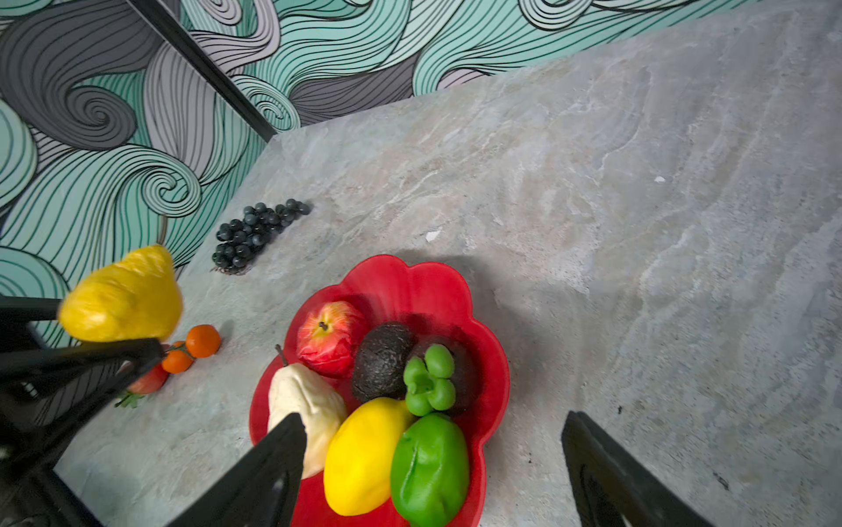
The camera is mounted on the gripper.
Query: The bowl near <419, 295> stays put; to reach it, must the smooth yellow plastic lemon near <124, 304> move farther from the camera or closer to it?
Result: farther
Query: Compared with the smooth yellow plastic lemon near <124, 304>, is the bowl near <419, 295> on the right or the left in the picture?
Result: right
